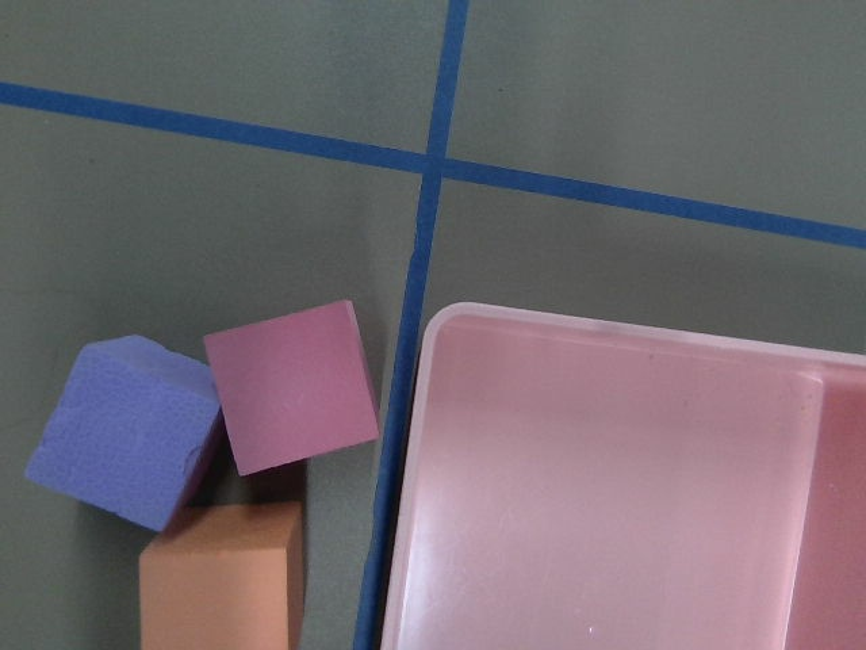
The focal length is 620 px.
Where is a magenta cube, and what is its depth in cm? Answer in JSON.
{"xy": [290, 373], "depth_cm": 25.8}
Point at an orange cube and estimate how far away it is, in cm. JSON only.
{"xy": [221, 576], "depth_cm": 25.9}
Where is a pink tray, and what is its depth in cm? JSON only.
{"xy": [620, 486], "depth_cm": 33.3}
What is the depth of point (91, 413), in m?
0.251
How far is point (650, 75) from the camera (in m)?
0.325
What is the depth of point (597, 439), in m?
0.330
